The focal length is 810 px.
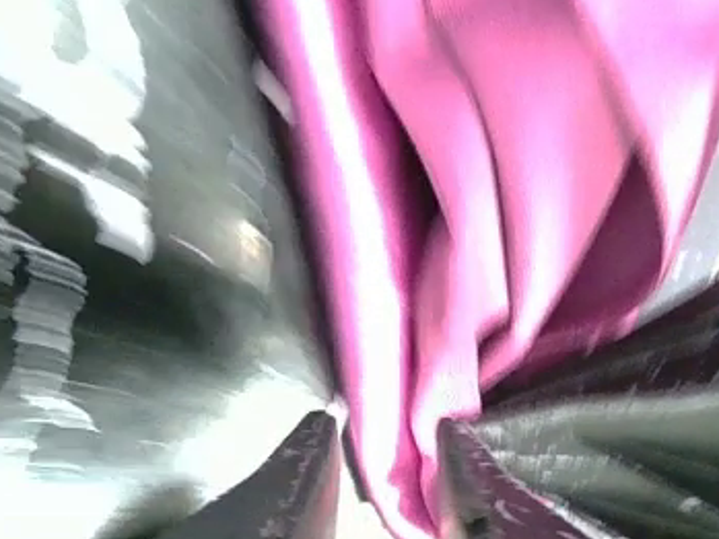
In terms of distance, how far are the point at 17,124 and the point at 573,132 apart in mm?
83

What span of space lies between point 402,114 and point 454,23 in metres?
0.016

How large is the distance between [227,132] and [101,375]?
0.144ft

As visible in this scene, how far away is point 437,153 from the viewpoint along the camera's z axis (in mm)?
131

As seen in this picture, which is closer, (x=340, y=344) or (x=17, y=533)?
(x=17, y=533)

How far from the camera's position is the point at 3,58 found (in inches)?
4.16

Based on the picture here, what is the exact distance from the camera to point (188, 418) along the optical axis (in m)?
0.145

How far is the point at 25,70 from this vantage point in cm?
10.8

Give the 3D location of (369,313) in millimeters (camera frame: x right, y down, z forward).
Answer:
(2, 8, 146)

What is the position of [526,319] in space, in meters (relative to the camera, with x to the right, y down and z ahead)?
(0.032, 0.010, 0.153)

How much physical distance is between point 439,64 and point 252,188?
37mm

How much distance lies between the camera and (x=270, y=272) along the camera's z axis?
14.4 cm

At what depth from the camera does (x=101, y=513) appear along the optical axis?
141mm

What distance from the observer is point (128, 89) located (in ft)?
0.383

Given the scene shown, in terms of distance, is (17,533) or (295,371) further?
(295,371)

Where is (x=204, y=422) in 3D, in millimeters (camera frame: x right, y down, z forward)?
(-28, 28, 148)

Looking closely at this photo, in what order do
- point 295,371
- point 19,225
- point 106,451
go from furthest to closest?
point 295,371 > point 106,451 > point 19,225

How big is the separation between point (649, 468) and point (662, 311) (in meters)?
0.031

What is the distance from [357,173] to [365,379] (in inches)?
1.74

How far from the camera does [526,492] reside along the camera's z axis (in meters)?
0.102

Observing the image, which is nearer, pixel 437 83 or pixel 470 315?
pixel 437 83

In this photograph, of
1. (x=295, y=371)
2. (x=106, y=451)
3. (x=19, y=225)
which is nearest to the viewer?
(x=19, y=225)

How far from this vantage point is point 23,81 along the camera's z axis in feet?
0.355
